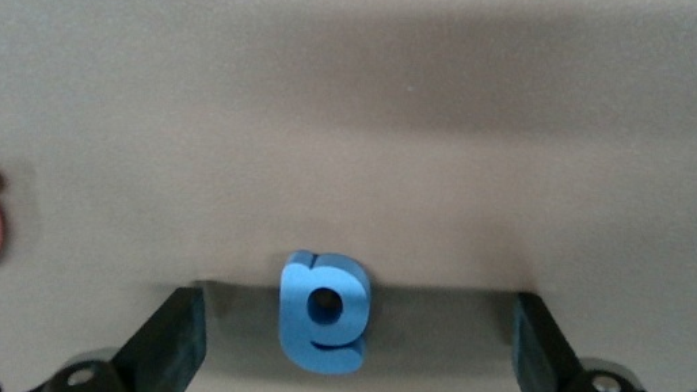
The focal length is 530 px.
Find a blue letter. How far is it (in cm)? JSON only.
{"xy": [320, 335], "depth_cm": 14.1}
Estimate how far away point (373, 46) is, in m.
0.13
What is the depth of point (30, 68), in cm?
13.3
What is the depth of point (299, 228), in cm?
14.1
